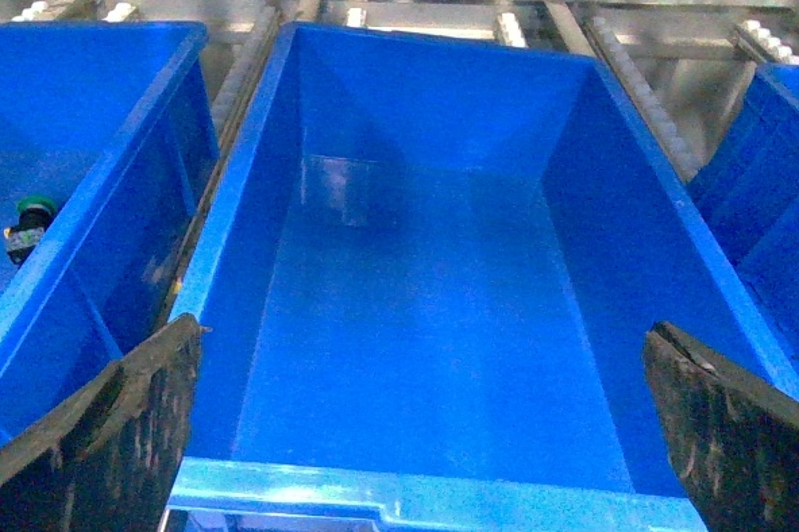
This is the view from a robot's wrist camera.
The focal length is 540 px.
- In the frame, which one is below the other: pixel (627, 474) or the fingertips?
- Pixel (627, 474).
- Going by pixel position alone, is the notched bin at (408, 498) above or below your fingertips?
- Below.
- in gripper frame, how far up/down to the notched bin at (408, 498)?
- Down: 5.4 inches.
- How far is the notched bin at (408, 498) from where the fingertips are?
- 5.8 inches.
